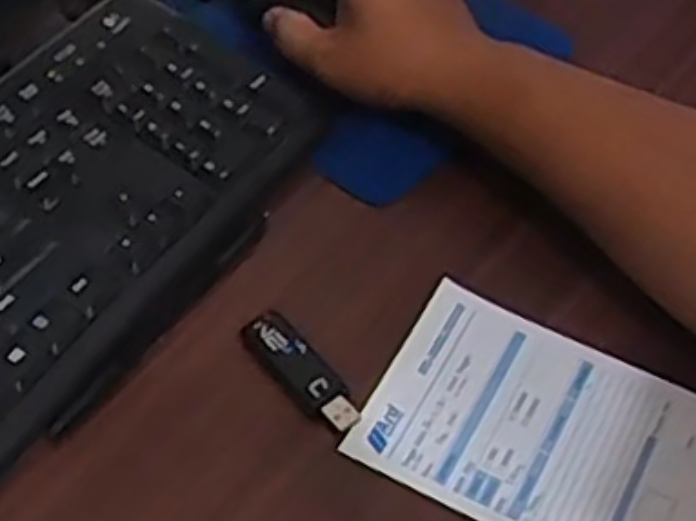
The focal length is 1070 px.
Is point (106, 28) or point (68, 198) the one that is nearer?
point (68, 198)

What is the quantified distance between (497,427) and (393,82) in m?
0.192

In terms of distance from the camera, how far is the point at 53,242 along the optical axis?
50.4 cm

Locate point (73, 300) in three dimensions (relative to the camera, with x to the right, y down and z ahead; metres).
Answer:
(-0.125, 0.018, 0.486)

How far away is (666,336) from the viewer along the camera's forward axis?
50.9cm

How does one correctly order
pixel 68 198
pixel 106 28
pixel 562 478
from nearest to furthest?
pixel 562 478, pixel 68 198, pixel 106 28

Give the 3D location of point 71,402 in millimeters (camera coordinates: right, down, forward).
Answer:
(-121, 62, 466)

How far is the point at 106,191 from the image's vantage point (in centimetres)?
52.4

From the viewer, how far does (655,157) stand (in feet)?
1.610

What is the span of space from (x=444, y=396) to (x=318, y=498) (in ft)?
0.247

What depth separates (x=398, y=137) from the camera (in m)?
0.572

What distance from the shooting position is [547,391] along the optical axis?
484 mm

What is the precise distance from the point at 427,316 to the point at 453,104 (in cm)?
11.6

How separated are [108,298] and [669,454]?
260 millimetres

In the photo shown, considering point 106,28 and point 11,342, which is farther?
point 106,28

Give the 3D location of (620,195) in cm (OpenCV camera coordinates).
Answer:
(12.5, -3.0, 49.6)

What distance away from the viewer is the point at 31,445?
0.453 m

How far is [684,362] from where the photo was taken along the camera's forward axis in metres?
0.502

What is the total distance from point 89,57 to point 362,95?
147mm

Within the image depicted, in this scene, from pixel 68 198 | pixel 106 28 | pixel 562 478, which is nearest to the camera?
pixel 562 478

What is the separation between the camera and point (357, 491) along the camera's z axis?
1.489 ft

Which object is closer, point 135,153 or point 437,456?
point 437,456

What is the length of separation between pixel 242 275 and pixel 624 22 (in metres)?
0.314
